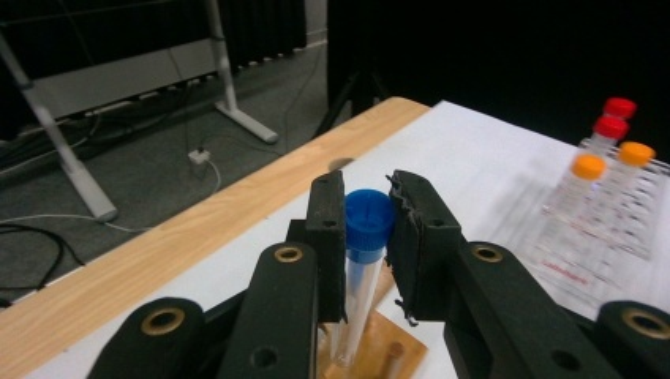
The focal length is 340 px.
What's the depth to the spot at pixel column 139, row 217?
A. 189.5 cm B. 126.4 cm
B
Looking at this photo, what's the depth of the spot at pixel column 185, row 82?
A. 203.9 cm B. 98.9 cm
A
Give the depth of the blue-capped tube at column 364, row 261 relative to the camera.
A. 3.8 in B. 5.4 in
A
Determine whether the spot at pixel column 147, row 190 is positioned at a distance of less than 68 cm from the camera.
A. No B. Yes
A
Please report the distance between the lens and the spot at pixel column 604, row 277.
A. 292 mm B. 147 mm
A
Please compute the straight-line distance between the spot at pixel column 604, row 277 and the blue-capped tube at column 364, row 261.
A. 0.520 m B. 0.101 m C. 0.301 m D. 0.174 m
C
